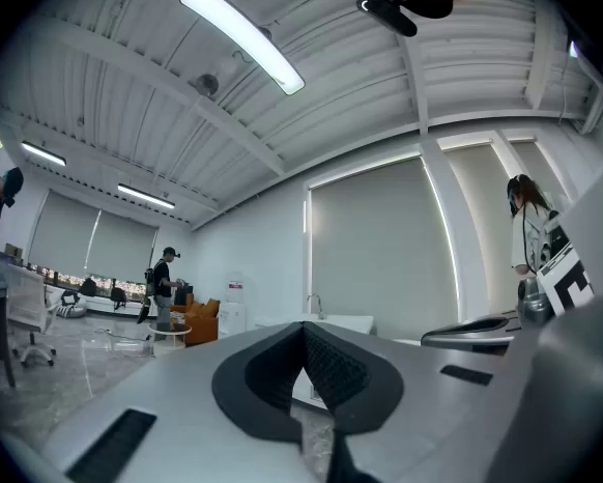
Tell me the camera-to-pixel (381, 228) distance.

around 1.55 m

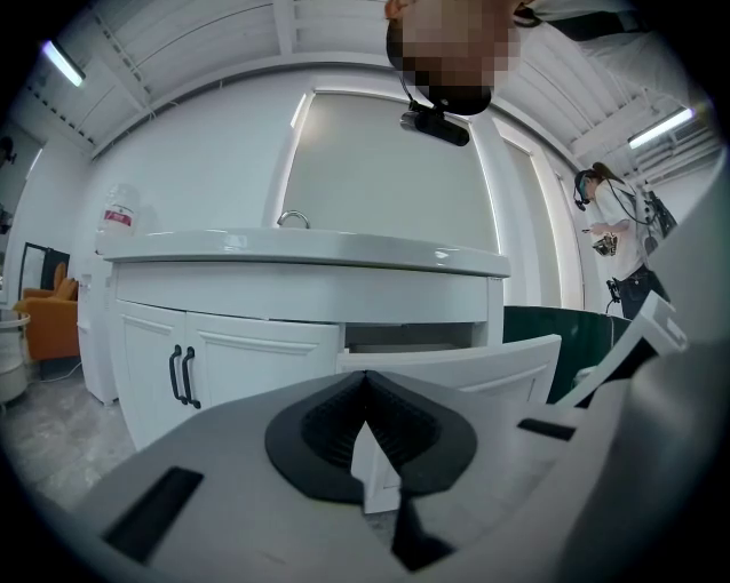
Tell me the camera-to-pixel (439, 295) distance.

around 0.28 m

